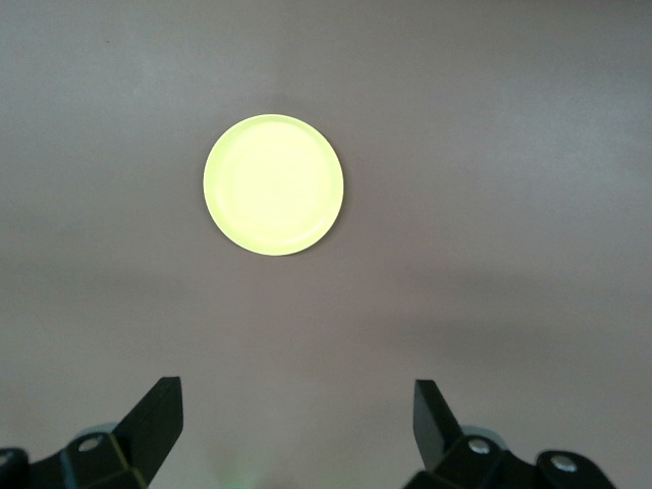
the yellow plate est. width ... 18.7 cm
